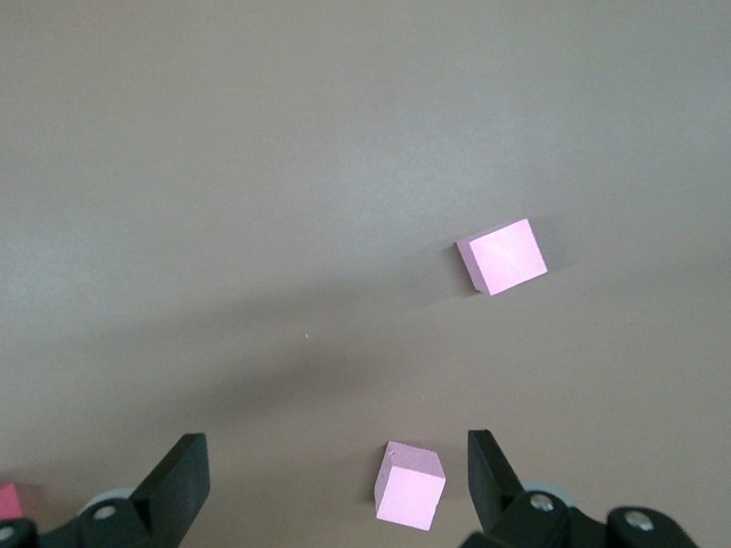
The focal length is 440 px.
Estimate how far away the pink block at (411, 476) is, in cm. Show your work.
Physical size ≈ 8.0 cm
Edges: (399, 523), (419, 448)
Size in pixels = √((419 - 399)² + (523 - 448)²) = 78 px
Depth = focal length · physical size / size in pixels = 440 · 8.0 / 78 = 45.1 cm
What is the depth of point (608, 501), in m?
0.531
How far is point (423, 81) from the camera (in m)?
0.481
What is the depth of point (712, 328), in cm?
51.2
